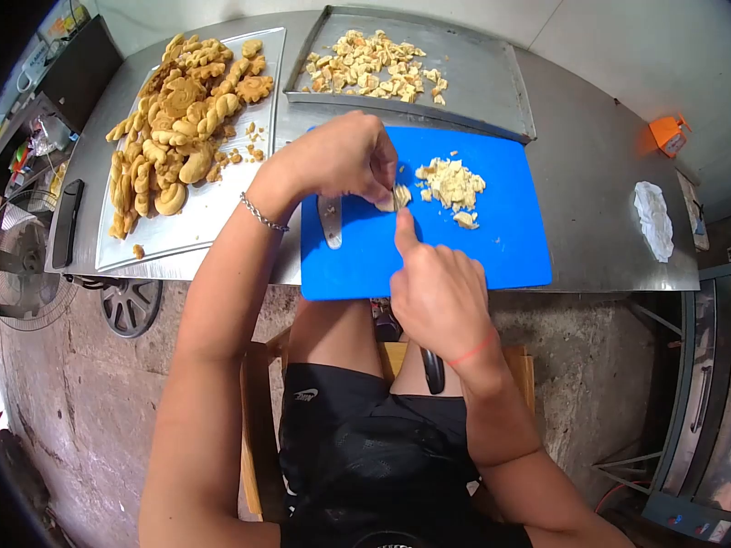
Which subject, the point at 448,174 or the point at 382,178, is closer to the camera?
the point at 382,178

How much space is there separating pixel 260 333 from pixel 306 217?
2.759ft

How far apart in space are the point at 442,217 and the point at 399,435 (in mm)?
328

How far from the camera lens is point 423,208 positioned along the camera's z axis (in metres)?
0.346

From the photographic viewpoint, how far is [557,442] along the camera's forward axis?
1.075m

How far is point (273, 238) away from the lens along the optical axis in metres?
0.262

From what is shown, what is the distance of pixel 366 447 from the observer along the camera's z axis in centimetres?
35.5

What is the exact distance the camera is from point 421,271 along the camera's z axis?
238 mm

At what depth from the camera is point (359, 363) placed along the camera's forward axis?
1.637 feet

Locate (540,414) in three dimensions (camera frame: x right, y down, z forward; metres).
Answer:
(0.883, 0.733, 1.104)

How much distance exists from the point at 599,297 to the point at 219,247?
1.781 meters

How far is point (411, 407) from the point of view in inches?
18.73

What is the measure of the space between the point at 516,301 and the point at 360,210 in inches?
43.79

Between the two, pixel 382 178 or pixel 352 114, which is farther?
pixel 382 178

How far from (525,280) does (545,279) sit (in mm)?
38

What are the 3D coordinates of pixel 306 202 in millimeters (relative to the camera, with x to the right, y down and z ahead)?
(-73, -87, 335)

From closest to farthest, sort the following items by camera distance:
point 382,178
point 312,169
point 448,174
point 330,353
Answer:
point 312,169 → point 382,178 → point 448,174 → point 330,353

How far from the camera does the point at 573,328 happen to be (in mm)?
1184

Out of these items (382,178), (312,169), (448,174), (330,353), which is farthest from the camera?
(330,353)

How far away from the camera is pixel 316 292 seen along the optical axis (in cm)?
31.4

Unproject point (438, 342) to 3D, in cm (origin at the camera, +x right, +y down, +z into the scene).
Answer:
(6.2, 5.9, 22.9)

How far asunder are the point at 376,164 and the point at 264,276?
174 mm
